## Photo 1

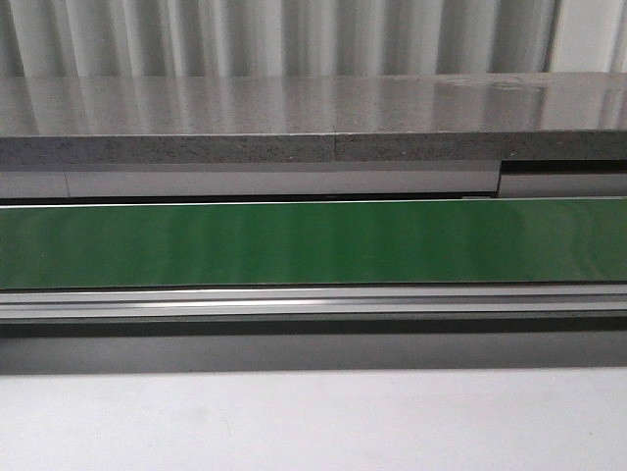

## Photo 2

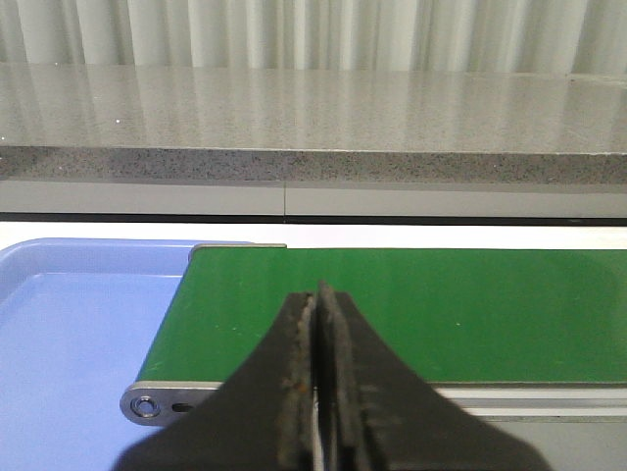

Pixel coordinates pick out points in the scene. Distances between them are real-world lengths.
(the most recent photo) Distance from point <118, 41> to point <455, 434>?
43.7 in.
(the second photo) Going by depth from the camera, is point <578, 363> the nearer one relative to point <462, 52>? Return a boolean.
True
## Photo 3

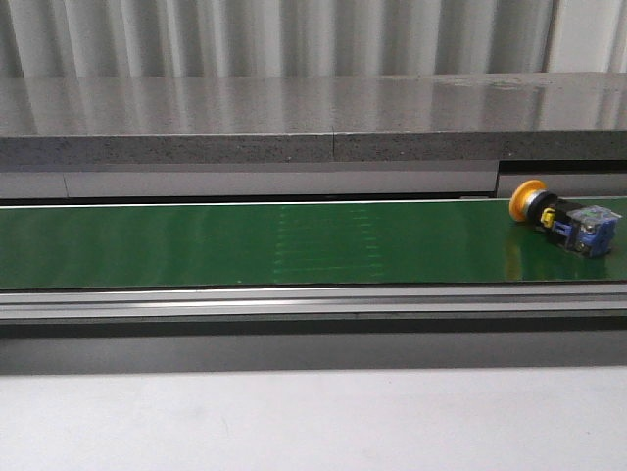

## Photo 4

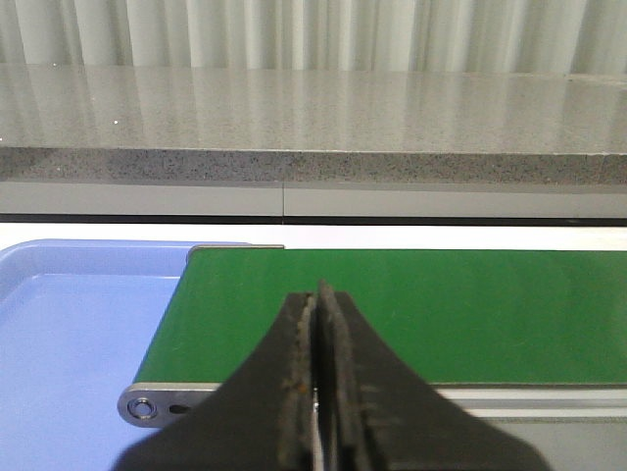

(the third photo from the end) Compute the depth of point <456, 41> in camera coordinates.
39.5 in.
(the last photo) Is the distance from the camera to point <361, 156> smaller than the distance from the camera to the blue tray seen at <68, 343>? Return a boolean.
False
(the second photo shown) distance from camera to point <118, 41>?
39.7 in.
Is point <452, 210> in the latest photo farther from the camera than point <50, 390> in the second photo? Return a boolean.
True
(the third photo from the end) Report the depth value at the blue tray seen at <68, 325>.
16.2 in.
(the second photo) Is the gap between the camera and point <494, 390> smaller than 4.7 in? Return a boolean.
False
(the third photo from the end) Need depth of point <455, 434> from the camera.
2.4 in.
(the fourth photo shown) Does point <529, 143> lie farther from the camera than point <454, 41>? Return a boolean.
False
